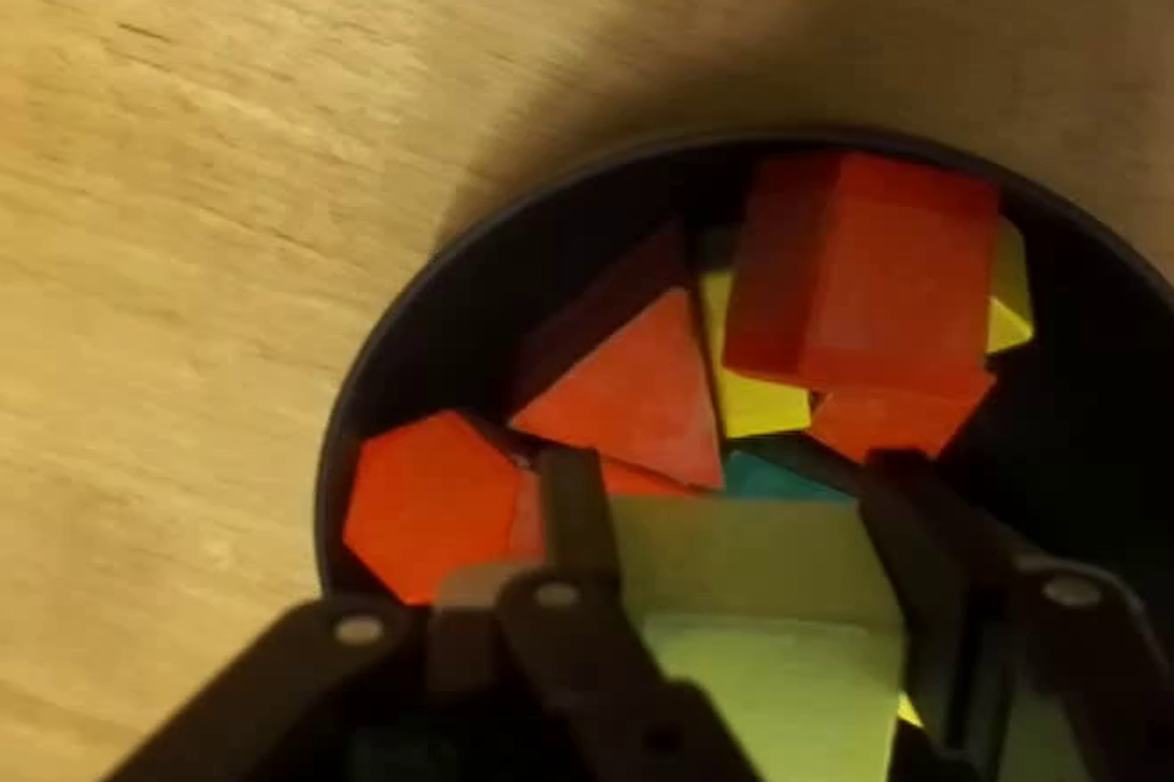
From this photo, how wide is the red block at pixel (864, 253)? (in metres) My estimate is 0.042 m.
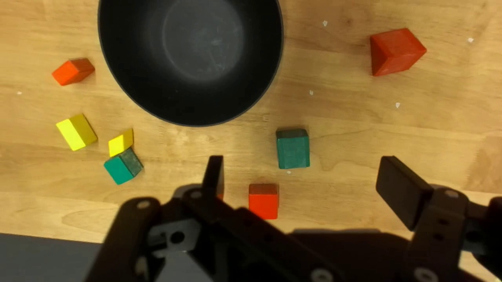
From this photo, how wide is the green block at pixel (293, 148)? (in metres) My estimate is 0.037 m.
